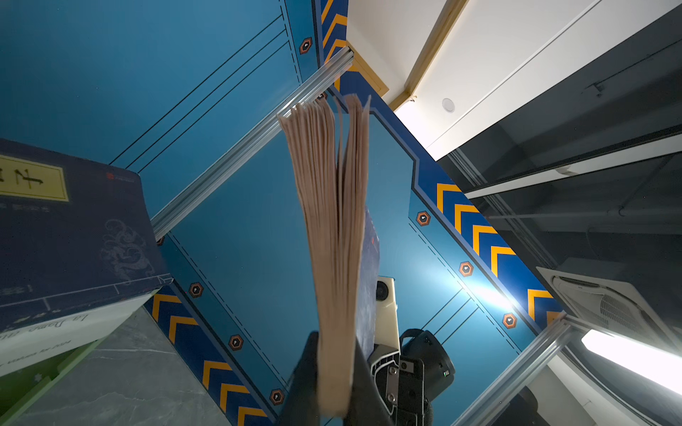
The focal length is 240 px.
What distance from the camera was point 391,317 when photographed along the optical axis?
0.905ft

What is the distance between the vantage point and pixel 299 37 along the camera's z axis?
0.580 m

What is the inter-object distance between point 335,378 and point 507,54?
1.965 metres

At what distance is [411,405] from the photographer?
0.239 m

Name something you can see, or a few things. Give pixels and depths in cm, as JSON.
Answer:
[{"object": "page block", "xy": [332, 240], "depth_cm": 7.8}]

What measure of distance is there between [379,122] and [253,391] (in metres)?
0.871

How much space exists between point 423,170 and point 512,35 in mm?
1239

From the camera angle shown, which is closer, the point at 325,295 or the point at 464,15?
the point at 325,295

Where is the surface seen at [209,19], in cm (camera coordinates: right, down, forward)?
(-20.7, -29.9, 40.1)

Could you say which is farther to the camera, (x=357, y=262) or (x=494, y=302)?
(x=494, y=302)

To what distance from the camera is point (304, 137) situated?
0.082 m

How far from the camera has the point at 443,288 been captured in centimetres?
73.4

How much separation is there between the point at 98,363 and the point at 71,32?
0.572 meters

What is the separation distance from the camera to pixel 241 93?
58.8cm

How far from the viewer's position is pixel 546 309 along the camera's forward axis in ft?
2.398

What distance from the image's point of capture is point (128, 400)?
49.9 centimetres

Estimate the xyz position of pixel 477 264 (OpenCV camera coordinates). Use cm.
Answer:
(45.2, 16.1, 73.9)

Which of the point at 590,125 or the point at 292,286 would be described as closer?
the point at 292,286
